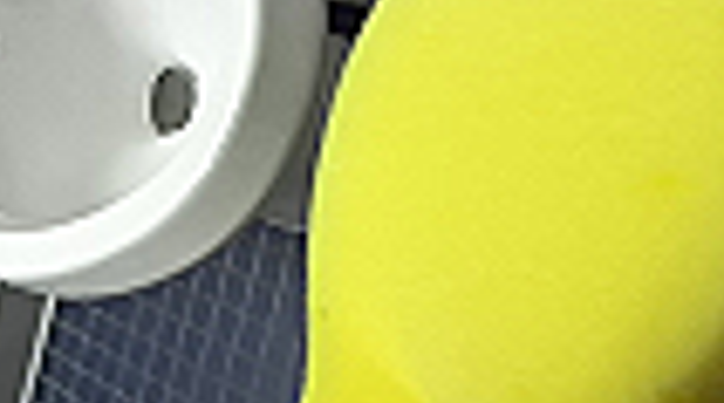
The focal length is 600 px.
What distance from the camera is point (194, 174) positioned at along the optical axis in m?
0.43

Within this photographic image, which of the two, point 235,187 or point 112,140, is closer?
point 235,187

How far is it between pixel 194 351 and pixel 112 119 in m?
0.38

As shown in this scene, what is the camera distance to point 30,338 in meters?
1.12

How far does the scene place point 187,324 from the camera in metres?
0.93

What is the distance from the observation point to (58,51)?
2.219ft

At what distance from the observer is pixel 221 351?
2.914 feet

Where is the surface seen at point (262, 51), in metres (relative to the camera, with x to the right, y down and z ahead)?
(-0.067, -0.103, 0.418)

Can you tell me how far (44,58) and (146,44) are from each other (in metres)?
0.10

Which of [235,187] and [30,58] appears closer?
[235,187]

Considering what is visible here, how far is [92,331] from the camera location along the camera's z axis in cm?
103.4

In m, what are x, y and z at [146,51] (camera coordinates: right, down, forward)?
(-0.242, -0.170, 0.699)

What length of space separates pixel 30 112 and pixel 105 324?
1.543 feet

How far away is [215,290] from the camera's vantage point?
90.7cm

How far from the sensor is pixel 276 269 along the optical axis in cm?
85.1

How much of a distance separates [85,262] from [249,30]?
0.675 ft

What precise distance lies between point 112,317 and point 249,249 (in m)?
0.30

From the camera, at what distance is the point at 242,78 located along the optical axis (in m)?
0.41

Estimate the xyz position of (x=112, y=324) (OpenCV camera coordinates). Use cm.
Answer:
(-40.4, 20.1, 101.0)

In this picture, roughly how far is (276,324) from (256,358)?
60 millimetres
